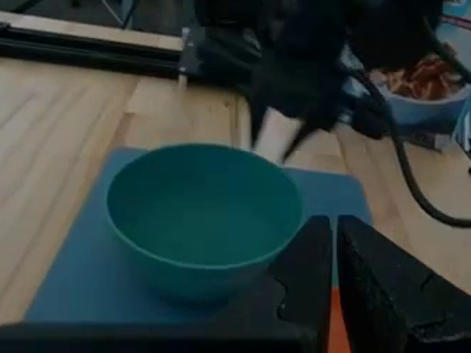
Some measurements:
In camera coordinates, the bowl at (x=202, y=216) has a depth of 41 cm.
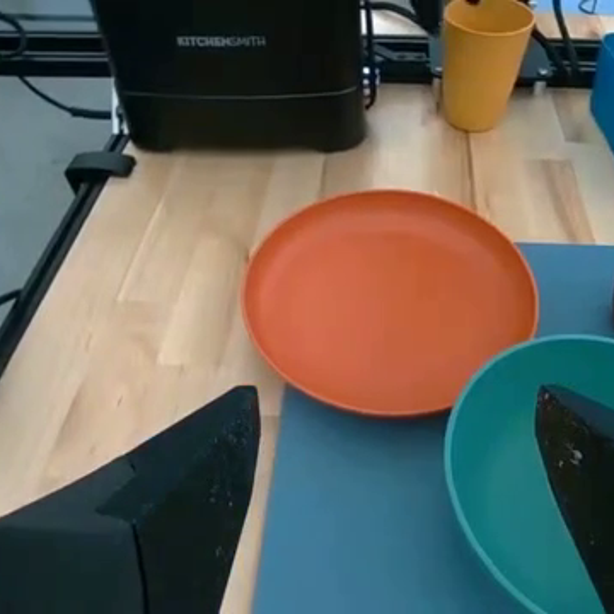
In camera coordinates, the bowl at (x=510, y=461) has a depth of 31 cm.
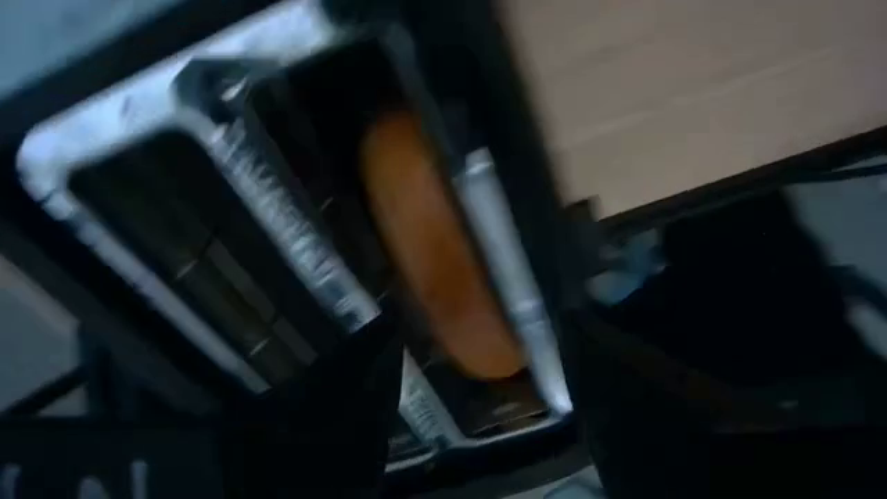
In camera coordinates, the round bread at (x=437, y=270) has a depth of 12 cm.
